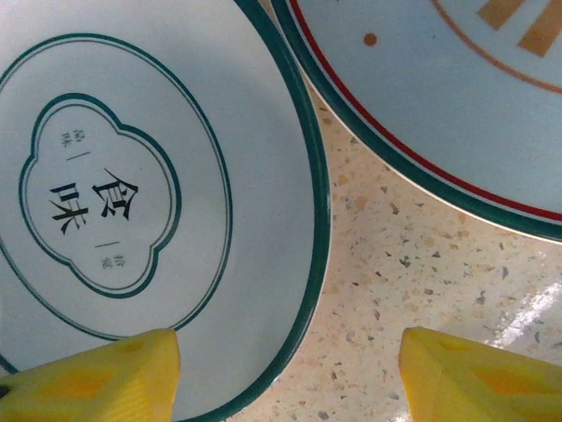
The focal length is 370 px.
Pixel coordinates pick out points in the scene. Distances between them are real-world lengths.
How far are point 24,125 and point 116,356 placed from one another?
0.392 ft

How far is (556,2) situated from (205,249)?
120 millimetres

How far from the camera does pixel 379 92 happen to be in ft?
0.296

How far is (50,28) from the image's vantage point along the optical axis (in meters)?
0.129

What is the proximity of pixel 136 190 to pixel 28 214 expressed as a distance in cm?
5.9

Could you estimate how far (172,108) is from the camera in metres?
0.125

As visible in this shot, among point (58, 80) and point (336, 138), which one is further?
point (58, 80)

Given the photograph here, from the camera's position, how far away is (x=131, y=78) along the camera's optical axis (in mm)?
126

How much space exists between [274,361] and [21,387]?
6.8cm

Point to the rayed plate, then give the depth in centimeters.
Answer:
[431, 69], 9.0 centimeters

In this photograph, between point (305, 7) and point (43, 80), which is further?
point (43, 80)

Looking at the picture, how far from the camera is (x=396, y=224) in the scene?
0.109 m

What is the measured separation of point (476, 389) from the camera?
6.1 cm

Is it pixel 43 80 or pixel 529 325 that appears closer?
pixel 529 325

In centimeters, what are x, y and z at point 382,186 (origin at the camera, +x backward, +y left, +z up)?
(-10.8, -3.0, 0.7)

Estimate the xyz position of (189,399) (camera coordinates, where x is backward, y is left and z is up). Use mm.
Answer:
(-132, 34, -69)

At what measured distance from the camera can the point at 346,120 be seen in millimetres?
89

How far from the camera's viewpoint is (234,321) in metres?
0.128
